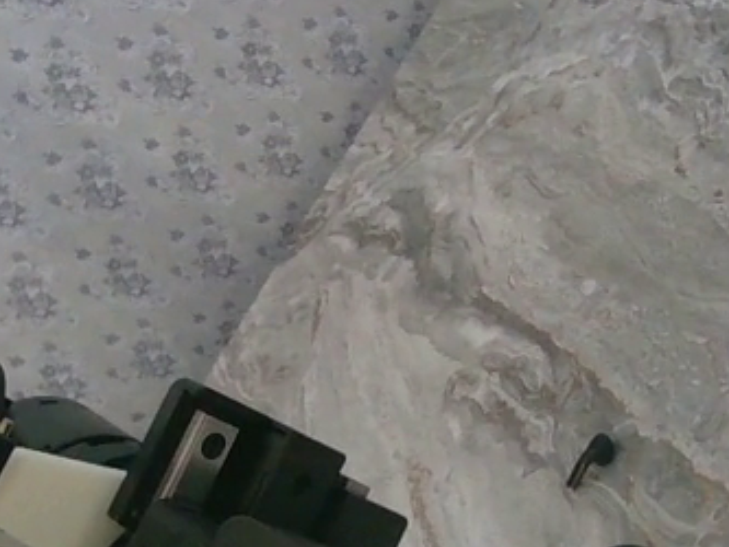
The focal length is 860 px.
Query: From where this photo was taken, how far away is pixel (283, 132)? Reply in plain English.
Result: Somewhere near 832 millimeters.
Query: Quick one: depth of pixel (581, 274)? Reply in plain English.
Result: Around 508 millimeters.
Query: need distance pixel (42, 22) to pixel (581, 274)
Reply in plain English.
Result: That's roughly 485 millimeters.
Query: Pixel (42, 22) and pixel (182, 489): which one is nearer to the camera? Reply in plain English.
Result: I'd say pixel (182, 489).
Query: Give me the depth of pixel (209, 217). Reply in plain English.
Result: Somewhere near 817 millimeters.
Query: Find the distance between pixel (500, 12) and the camera. Reply in plain English.
Result: 726 millimeters from the camera.
Query: Compute the norm of the vector from pixel (209, 217) to pixel (294, 467). Reply in plain English.
Result: 649 millimeters or so.
